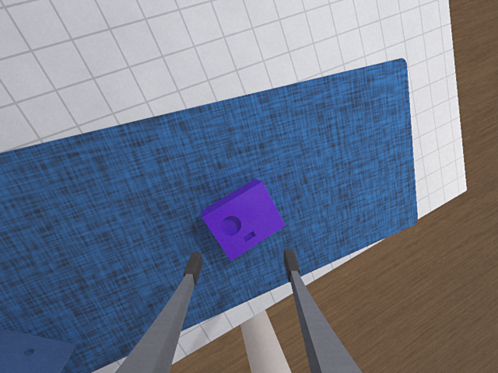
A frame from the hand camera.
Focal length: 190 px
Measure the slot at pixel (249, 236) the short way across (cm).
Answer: 0.7 cm
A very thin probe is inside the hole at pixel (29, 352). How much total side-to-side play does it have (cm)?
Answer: 0.7 cm
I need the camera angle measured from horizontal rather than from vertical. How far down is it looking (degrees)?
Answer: 73 deg
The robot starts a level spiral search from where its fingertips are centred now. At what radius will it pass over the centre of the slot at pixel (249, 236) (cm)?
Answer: 1.9 cm
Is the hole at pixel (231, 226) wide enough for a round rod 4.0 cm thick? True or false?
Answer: false
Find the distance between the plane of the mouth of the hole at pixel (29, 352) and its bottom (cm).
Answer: 0.4 cm
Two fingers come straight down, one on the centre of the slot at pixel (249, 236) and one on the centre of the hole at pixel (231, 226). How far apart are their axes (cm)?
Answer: 2.6 cm
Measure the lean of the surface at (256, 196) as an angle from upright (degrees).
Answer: 90 deg
